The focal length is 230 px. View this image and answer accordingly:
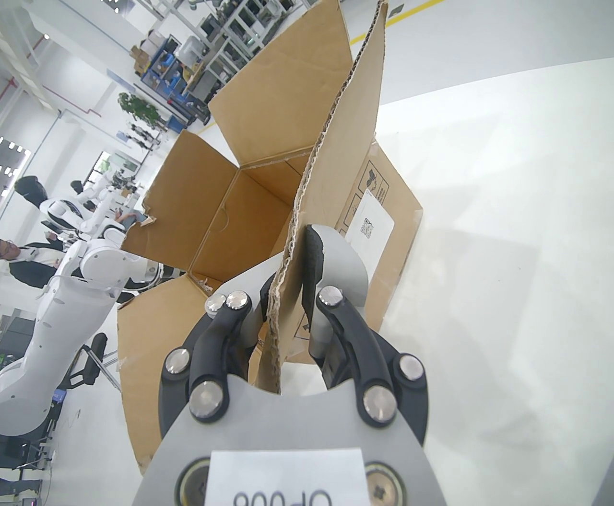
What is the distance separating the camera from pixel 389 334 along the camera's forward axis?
0.952 ft

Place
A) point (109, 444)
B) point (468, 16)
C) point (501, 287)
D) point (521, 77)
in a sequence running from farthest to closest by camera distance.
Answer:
point (109, 444) > point (468, 16) > point (521, 77) > point (501, 287)

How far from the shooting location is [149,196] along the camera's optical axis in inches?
14.15

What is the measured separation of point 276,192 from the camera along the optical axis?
47.5 centimetres

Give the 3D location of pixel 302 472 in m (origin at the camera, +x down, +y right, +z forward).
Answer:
(0.050, 0.001, 0.048)

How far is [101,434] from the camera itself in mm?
2193

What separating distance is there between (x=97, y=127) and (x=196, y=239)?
739.0 centimetres

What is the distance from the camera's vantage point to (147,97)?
16.614 ft

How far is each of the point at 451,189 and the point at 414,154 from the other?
3.84 inches

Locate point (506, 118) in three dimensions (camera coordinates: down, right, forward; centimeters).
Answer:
(-17.5, 28.7, 29.1)

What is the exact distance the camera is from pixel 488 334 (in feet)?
0.736

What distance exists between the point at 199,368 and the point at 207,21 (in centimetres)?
595.3

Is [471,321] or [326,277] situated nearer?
[326,277]

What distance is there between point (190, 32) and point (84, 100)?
3.046 m

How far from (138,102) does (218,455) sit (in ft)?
23.423

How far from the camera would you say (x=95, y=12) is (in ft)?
12.809

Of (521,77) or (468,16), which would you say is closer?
(521,77)

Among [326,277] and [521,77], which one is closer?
[326,277]

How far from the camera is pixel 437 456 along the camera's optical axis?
20.8 centimetres

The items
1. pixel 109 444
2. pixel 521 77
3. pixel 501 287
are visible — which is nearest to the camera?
pixel 501 287

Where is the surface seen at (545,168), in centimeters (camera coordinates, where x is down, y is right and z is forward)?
(-8.8, 28.7, 24.1)

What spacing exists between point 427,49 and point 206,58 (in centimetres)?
446.2

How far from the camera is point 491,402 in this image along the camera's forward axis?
7.88 inches
